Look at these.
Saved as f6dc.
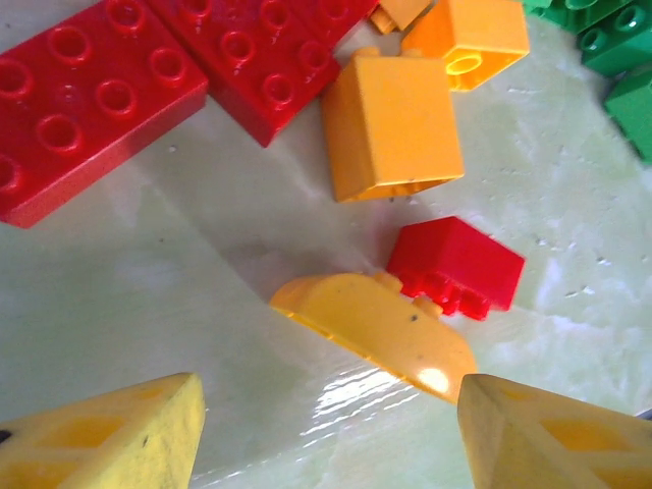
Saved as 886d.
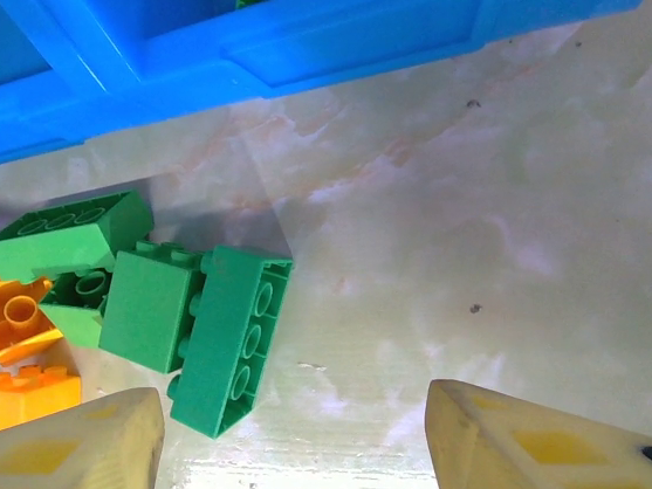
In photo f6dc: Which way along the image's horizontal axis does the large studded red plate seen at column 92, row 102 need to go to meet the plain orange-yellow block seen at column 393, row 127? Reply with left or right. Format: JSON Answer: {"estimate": "right"}
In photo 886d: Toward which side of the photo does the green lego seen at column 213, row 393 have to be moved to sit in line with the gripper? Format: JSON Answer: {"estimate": "right"}
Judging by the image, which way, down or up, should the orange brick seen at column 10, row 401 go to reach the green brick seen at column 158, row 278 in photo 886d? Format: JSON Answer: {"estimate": "up"}
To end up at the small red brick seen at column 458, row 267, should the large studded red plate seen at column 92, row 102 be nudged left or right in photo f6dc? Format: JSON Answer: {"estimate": "right"}
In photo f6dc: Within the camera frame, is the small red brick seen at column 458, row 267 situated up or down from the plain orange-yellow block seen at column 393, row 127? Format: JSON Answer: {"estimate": "down"}
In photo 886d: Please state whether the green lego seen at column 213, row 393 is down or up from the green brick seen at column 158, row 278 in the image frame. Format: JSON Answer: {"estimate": "down"}
